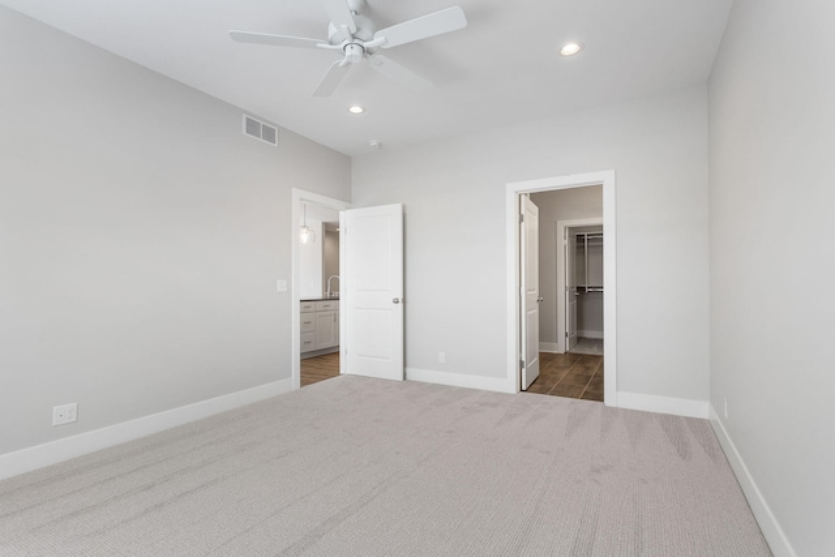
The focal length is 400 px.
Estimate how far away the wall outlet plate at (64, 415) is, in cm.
262.1
